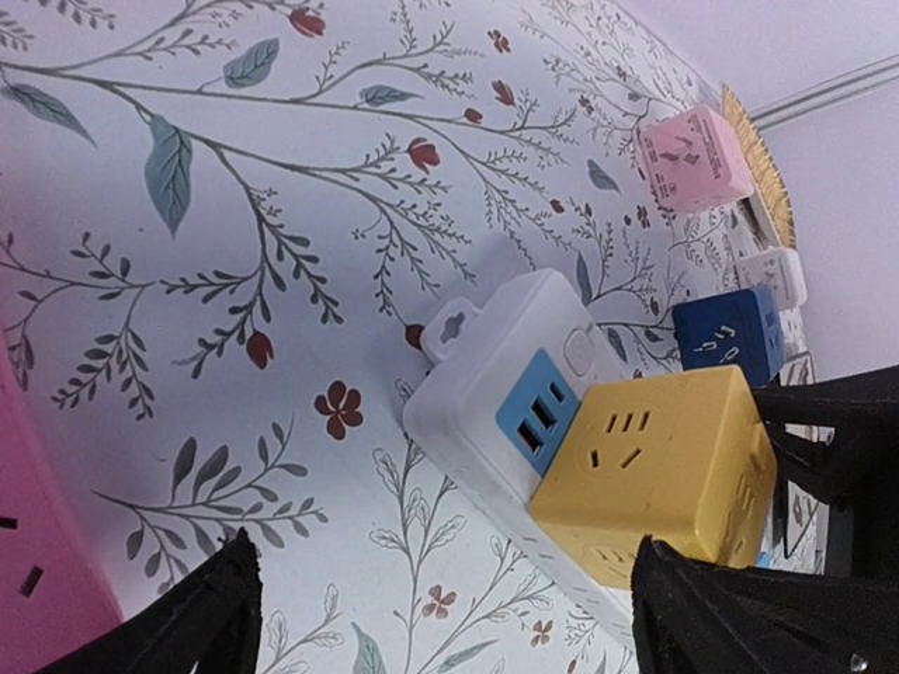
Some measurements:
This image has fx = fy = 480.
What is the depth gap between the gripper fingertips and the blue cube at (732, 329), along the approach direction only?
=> 16.9 centimeters
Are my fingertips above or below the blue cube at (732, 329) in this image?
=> Below
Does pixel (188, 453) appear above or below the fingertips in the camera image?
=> Above
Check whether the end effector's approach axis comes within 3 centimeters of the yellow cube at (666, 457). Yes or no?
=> No
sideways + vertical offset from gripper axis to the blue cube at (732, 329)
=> Right 17.3 centimeters, down 2.2 centimeters
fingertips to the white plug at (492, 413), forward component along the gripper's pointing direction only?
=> 5.4 centimeters
